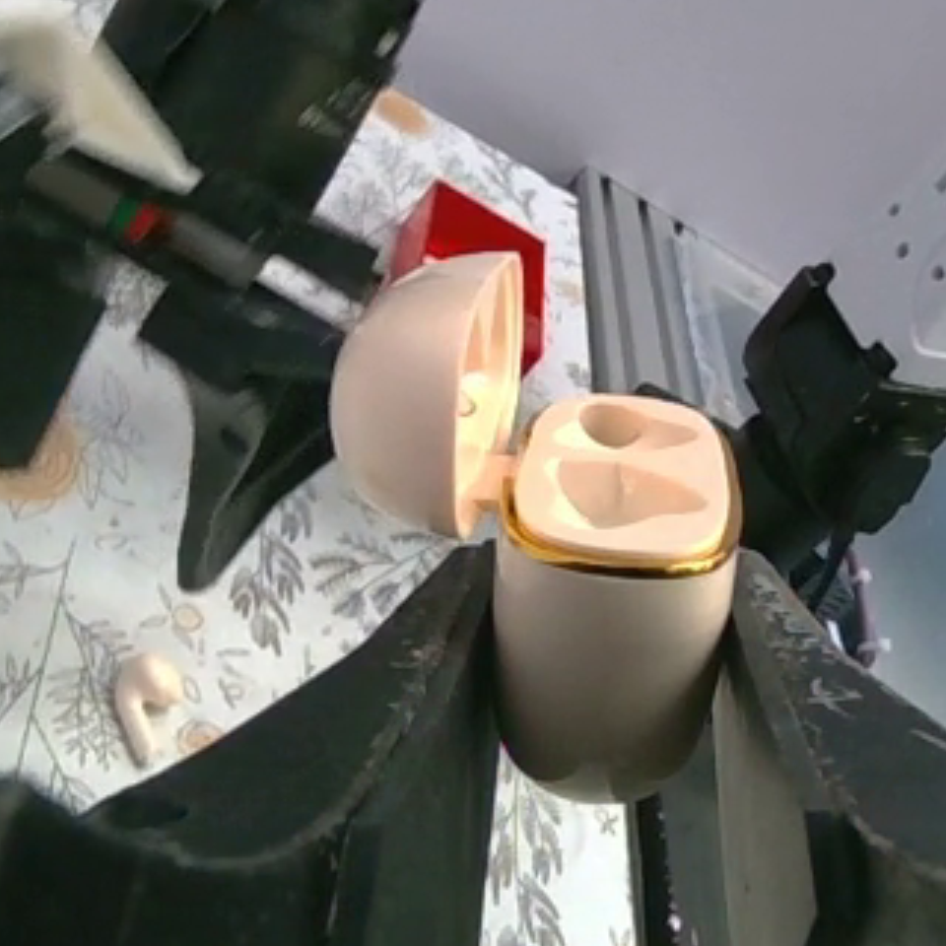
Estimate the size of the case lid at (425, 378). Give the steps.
True span ≈ 2.5 cm
Endpoints: (412, 520), (436, 261)
Span in pixels = √((436 - 412)² + (520 - 261)²) = 260 px
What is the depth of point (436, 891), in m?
0.097
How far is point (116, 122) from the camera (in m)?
0.223
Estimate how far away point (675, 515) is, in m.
0.114
